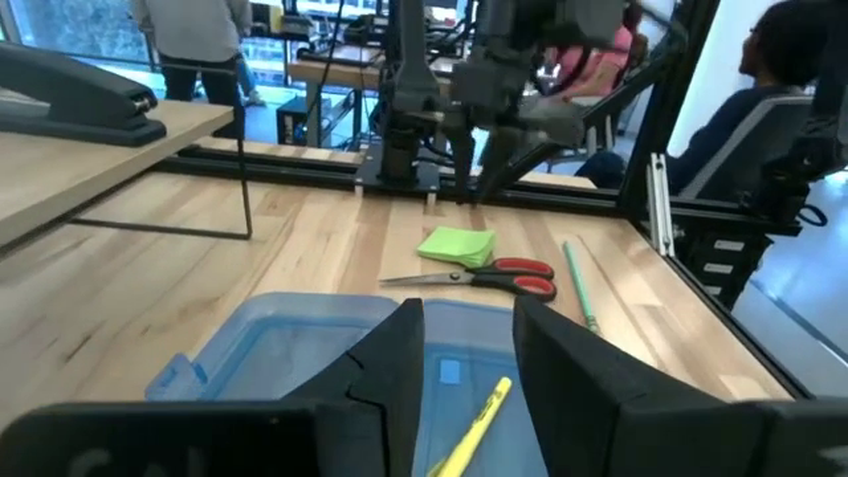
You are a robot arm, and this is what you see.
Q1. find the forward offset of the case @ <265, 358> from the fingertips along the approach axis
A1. 0.184 m

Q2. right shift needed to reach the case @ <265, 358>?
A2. no

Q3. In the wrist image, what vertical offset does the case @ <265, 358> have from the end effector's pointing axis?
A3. down by 0.142 m

